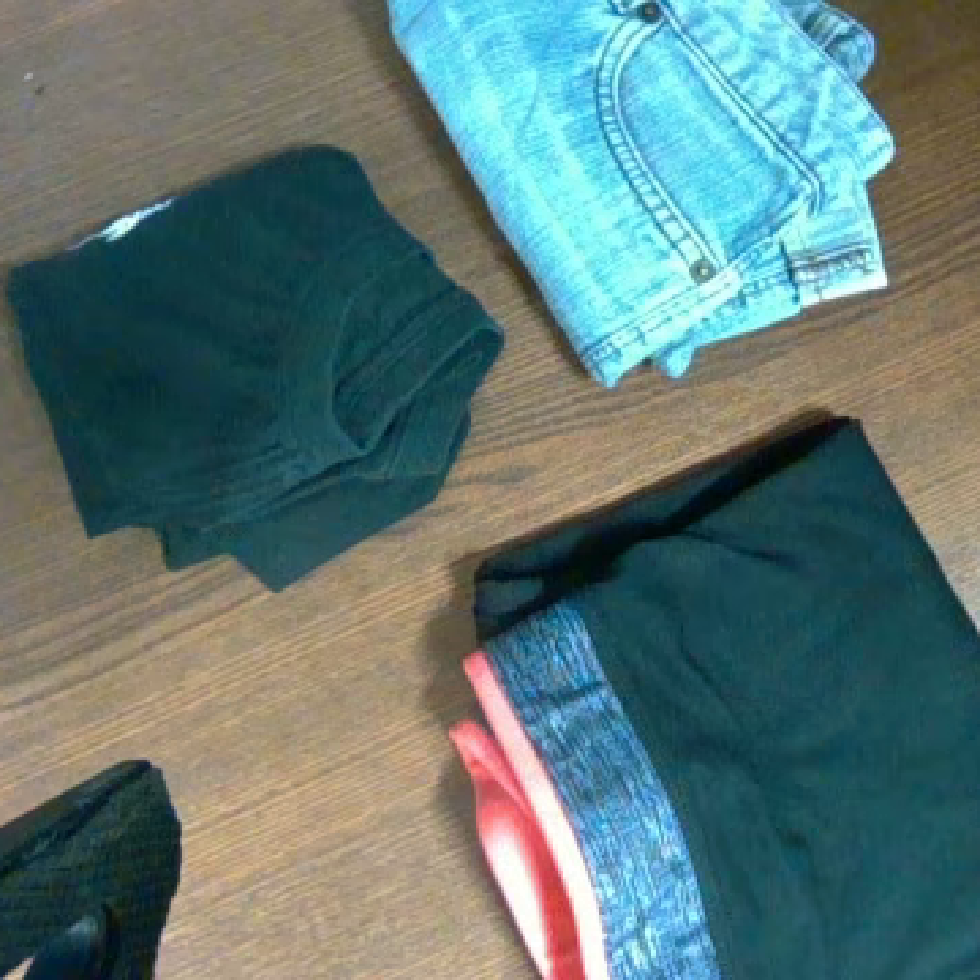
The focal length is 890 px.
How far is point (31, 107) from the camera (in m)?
0.39
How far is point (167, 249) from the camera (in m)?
0.35
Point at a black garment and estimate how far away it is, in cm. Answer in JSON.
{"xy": [259, 344], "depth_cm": 33.8}
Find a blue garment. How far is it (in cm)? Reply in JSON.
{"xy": [671, 134], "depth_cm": 35.1}
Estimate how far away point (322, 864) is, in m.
0.34
